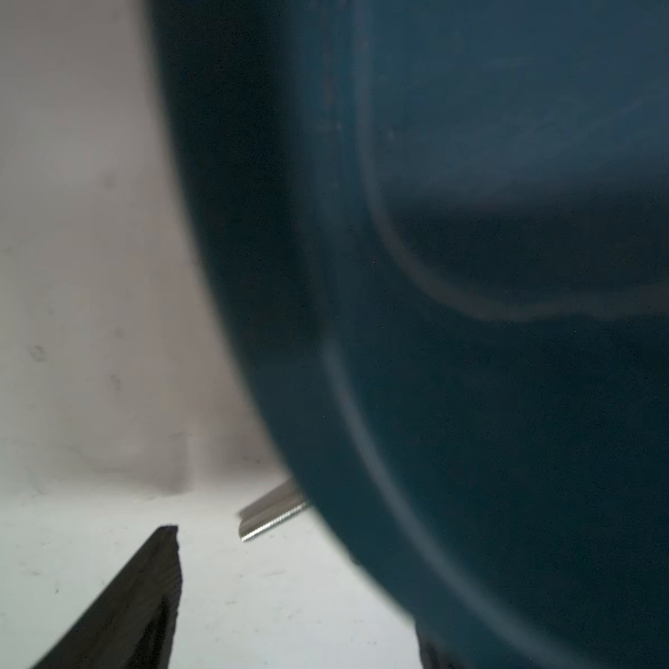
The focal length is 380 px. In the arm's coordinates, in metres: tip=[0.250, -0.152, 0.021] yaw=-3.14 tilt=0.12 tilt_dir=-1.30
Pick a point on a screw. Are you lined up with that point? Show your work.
Screw: pixel (270, 519)
Where the gripper would land: (299, 501)
Offset right in the image ≈ -0.009 m
Offset up in the image ≈ -0.007 m
Image right, in the arm's axes = (cos(yaw), sin(yaw)) = (cos(-3.14), sin(-3.14)) = (-1.000, -0.002)
Image up, in the arm's axes = (-sin(yaw), cos(yaw)) = (0.002, -1.000)
Move = offset right * image right + offset up * image up = -0.009 * (-1.000, -0.002) + (-0.007) * (0.002, -1.000) = (0.009, 0.007) m
New position = tip + move = (0.250, -0.152) + (0.009, 0.007) = (0.259, -0.145) m
Length of the move = sqrt(0.009^2 + 0.007^2) = 0.011 m
Lined up (within 0.02 m)? 0.011 < 0.02, so yes
